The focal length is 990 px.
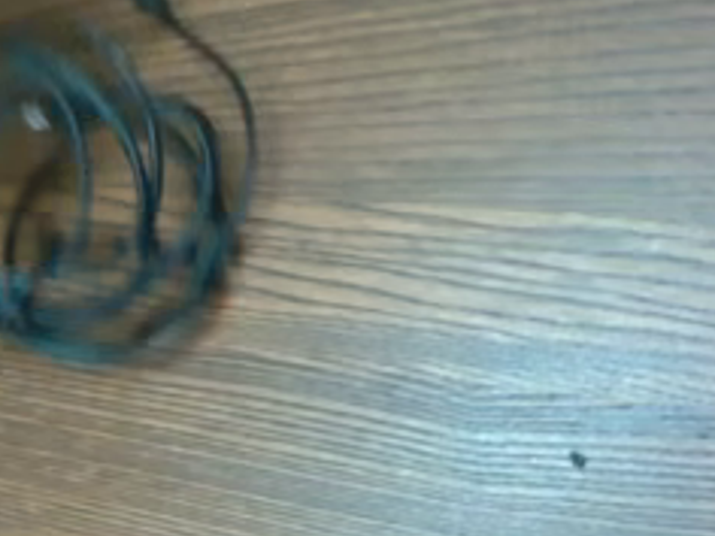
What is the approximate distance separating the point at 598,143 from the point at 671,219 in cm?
4.2

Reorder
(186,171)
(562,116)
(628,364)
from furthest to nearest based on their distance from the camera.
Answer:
(186,171) → (562,116) → (628,364)

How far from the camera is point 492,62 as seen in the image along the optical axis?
437 millimetres

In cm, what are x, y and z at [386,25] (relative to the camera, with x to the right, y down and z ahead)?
(1.2, -11.1, 45.3)

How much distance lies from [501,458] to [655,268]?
9.6 cm

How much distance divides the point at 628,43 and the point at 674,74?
0.02 meters

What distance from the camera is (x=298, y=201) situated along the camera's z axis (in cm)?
44.3

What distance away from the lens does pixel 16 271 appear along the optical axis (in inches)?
18.52

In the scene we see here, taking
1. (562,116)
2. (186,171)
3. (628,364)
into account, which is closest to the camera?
(628,364)

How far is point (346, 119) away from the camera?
17.60 inches

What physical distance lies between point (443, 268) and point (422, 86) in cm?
8.3

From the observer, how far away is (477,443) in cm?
40.2

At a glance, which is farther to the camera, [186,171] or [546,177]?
[186,171]

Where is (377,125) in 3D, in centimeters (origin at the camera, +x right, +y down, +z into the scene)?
(0.8, -6.3, 44.3)

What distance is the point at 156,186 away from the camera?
46.1cm

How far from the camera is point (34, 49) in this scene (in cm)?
49.9

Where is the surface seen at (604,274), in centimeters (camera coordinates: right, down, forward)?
(9.7, 0.2, 40.6)

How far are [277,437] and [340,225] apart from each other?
97mm

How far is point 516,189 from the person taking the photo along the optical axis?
422 millimetres

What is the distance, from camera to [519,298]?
41.1 cm

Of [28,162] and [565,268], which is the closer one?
[565,268]

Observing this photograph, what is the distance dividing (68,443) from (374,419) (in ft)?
0.47
